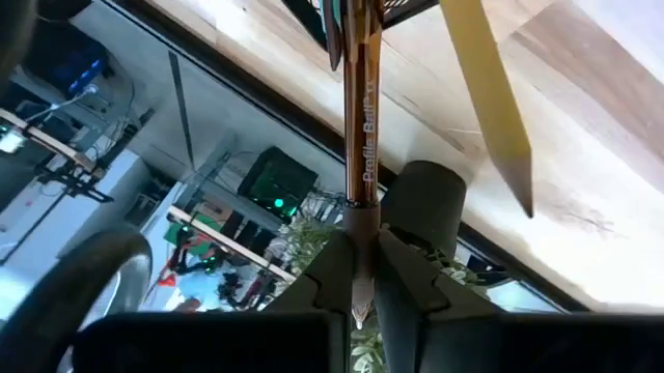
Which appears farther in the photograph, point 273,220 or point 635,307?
point 273,220

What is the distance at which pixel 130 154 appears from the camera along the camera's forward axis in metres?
3.714

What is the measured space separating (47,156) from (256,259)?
2.316 meters

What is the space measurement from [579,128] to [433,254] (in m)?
0.125

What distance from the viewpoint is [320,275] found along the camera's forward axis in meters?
0.074

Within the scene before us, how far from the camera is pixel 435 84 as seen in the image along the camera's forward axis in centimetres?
23.0

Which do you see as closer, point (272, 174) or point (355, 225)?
point (355, 225)

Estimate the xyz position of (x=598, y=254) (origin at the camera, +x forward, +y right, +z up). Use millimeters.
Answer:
(311, 247, -60)

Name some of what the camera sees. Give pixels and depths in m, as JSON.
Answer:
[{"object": "yellow pencil", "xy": [488, 93], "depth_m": 0.089}, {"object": "brown pen", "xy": [361, 123], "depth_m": 0.088}, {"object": "teal pen", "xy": [332, 30], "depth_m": 0.084}]

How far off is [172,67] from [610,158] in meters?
2.705

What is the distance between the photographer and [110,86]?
10.134 ft

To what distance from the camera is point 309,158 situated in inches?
102.73

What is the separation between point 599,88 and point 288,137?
2375mm

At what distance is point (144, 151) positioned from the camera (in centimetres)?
379.1

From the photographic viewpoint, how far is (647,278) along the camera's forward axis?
1.004 ft

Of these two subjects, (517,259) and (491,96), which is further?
(517,259)

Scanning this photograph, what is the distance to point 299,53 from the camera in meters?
0.270

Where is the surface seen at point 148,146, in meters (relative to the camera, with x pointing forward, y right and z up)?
(3.991, -2.218, 0.518)
